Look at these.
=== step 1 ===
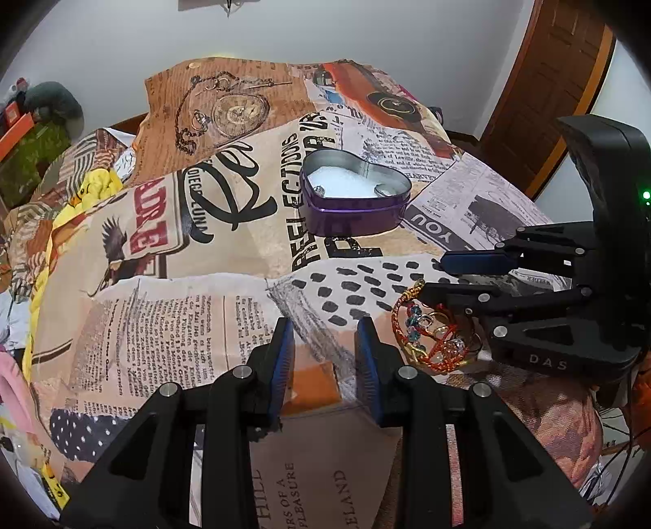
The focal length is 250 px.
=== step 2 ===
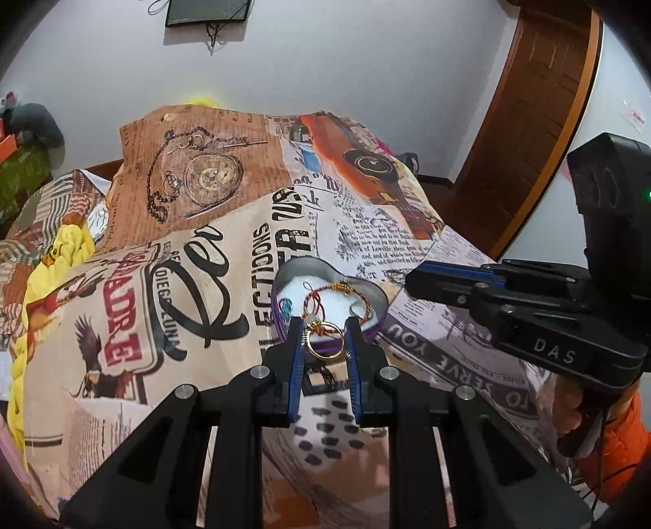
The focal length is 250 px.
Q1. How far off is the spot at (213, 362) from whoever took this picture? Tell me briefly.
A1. The depth is 18.3 cm.

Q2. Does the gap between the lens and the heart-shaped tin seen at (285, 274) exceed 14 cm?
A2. yes

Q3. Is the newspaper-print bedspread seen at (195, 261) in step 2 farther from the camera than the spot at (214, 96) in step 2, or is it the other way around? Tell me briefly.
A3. The spot at (214, 96) in step 2 is the more distant one.

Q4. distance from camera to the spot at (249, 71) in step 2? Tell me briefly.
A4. It's roughly 96.9 cm from the lens.

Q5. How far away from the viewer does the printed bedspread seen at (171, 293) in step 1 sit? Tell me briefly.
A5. Estimated at 14.8 cm.

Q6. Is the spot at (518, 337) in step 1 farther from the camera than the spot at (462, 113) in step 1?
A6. no

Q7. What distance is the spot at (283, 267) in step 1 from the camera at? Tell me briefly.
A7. Approximately 18.4 cm.

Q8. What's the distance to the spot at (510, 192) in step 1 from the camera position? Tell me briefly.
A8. The spot at (510, 192) in step 1 sits about 29.0 cm away.

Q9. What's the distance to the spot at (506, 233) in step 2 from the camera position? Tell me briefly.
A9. Looks like 104.5 cm.

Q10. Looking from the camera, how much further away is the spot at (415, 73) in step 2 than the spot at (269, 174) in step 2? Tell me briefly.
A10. I'd say 76.3 cm.

